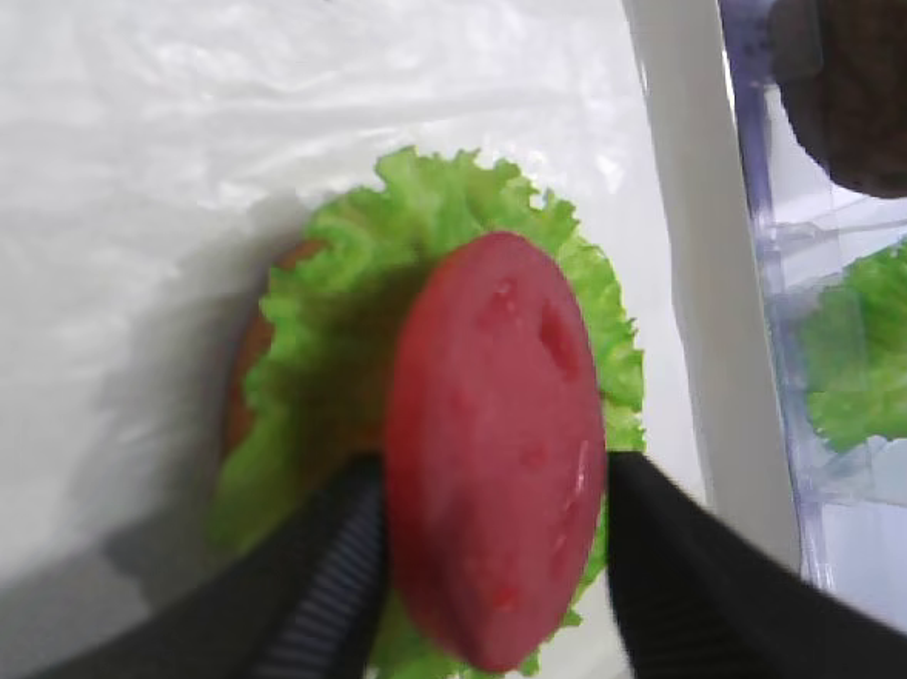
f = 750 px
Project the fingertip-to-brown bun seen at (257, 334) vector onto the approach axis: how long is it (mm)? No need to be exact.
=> 28mm
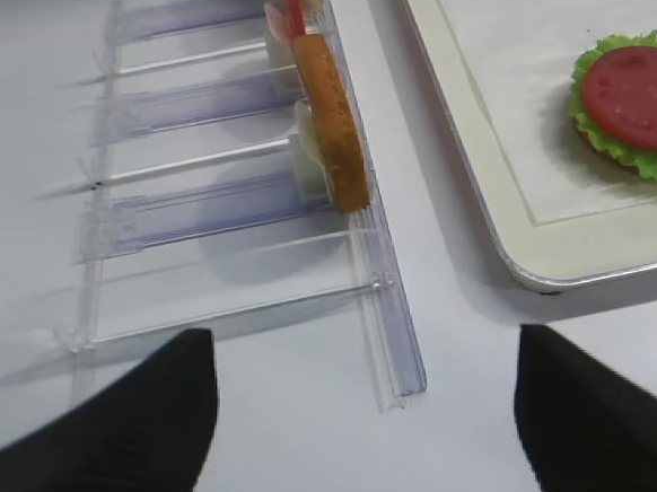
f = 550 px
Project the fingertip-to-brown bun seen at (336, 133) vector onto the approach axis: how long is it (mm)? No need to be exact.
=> 161mm
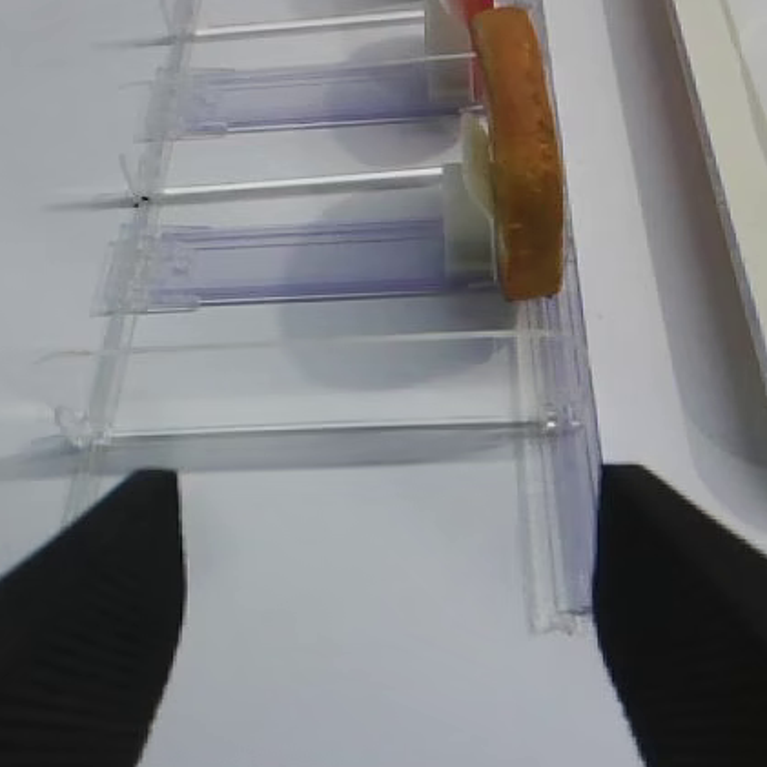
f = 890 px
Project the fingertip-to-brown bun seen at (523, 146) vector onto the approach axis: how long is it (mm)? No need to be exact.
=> 159mm
